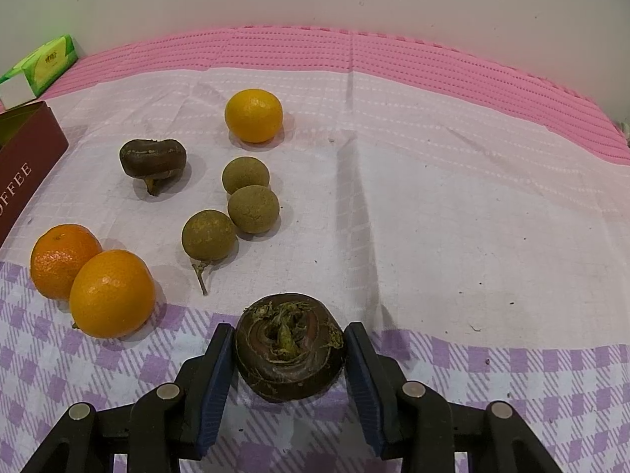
If this photo were flipped top to bottom, would the dark brown fruit at (289, 342) appear to the left or right of the orange at (114, 294)?
Right.
Of two statements, 'the orange at (114, 294) is left of the centre' and 'the orange at (114, 294) is right of the centre', which is false, the second or the first?
The second.
